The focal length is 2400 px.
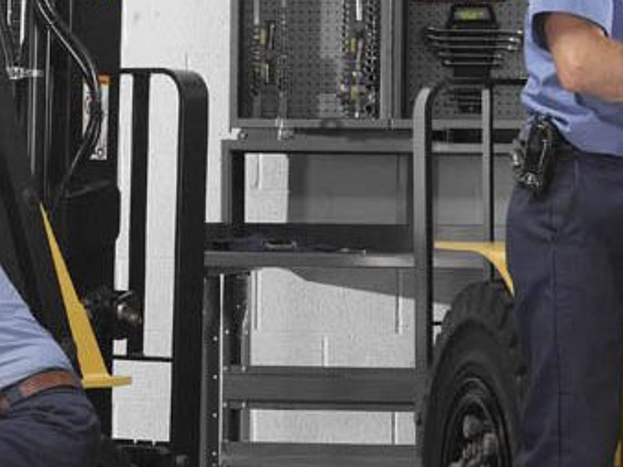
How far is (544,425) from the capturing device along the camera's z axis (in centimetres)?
496

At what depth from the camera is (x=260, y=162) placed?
32.9 ft

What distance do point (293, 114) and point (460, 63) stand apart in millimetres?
867

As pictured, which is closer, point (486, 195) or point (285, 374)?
point (486, 195)

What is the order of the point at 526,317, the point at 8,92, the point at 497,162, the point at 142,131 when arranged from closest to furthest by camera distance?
the point at 526,317
the point at 8,92
the point at 142,131
the point at 497,162

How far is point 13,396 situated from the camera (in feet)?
17.8

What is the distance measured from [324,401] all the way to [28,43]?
2382 mm

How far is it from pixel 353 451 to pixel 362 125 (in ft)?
4.49

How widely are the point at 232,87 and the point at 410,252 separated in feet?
3.41

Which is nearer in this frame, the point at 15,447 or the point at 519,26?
the point at 15,447

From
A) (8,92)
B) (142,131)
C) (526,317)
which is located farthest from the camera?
(142,131)

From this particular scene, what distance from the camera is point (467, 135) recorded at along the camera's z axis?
31.7ft

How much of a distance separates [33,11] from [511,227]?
2.48 m

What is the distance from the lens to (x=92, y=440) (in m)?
5.45

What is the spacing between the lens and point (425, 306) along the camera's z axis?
6.93 metres

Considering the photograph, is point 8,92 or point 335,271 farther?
point 335,271

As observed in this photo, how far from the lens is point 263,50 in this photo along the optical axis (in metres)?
9.70

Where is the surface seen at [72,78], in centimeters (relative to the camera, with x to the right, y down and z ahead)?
(-72, -46, 720)

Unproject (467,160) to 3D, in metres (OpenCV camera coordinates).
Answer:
(0.64, -0.30, 9.91)

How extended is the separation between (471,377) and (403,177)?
4.11m

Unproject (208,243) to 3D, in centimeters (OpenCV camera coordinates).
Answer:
(-39, 4, 917)

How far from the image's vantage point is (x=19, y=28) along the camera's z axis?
7.19 m

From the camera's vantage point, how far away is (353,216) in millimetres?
10032
